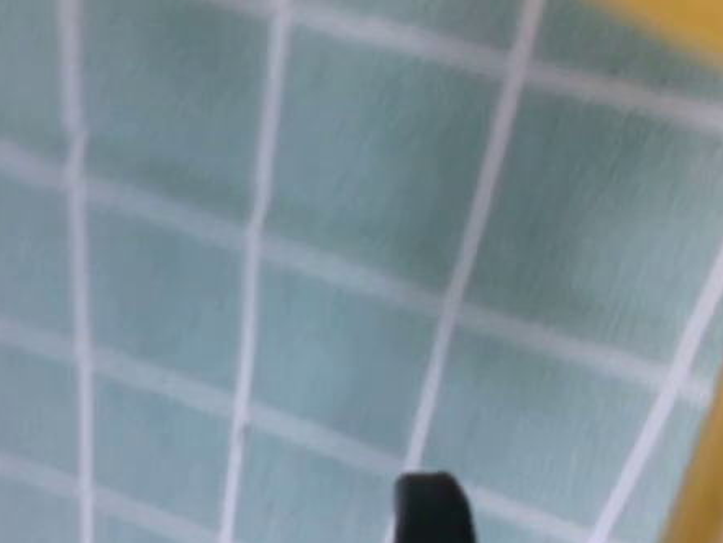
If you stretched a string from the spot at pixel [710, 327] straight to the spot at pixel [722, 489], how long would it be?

0.040 m.

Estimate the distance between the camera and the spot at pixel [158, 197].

0.248 m.

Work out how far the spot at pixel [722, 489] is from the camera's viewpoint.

0.222 m.

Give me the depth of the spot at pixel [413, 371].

0.244 m.

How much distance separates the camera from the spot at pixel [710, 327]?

0.207 m.

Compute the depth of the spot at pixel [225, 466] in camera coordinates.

0.292 m.

